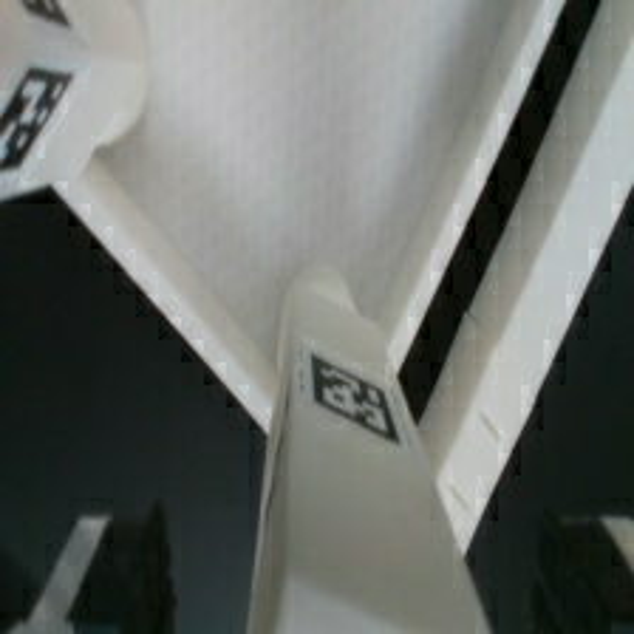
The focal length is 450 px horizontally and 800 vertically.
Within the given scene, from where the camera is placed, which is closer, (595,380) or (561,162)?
(561,162)

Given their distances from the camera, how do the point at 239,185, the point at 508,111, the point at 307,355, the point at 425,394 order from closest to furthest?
the point at 307,355 → the point at 508,111 → the point at 239,185 → the point at 425,394

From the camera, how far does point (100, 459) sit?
19.6 centimetres

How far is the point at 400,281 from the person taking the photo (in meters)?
0.18

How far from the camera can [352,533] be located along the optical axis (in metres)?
0.07

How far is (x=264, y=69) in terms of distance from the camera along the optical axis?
17.6 cm

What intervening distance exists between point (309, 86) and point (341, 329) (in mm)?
70

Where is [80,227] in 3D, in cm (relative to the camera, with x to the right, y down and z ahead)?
(-9.7, -1.9, 18.1)

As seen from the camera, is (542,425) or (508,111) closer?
(508,111)

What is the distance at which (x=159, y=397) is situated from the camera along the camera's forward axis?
19.4 centimetres

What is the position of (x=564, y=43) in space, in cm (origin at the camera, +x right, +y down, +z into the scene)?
(10.1, -6.3, 18.6)

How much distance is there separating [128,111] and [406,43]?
4.18 inches

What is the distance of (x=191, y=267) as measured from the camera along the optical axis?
7.25 inches

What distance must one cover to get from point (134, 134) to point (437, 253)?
119mm

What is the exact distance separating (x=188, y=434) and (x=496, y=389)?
0.13 metres

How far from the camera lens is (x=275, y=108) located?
0.586ft

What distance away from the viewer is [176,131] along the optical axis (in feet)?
0.58

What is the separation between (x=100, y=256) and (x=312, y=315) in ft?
0.34

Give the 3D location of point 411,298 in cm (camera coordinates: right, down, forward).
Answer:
(3.4, -0.3, 16.6)

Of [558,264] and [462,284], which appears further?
[462,284]

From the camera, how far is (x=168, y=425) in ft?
0.64

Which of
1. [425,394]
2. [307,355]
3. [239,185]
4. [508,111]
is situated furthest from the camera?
[425,394]
